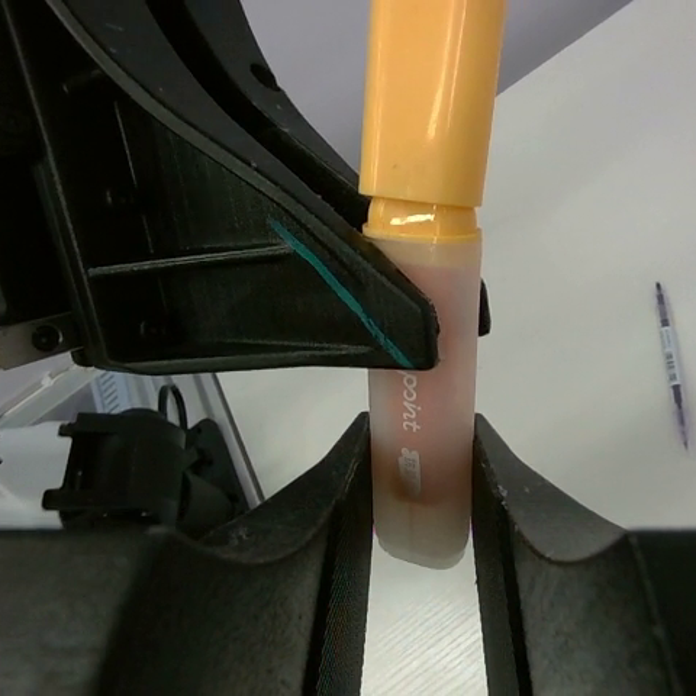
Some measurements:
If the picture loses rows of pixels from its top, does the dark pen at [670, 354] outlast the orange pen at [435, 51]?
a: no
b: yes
b: yes
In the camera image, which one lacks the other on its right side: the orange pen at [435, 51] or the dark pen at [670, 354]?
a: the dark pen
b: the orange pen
a: the dark pen
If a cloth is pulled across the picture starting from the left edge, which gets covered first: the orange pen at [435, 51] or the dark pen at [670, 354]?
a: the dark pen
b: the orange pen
b: the orange pen
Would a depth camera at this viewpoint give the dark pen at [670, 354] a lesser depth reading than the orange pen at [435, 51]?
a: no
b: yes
a: no
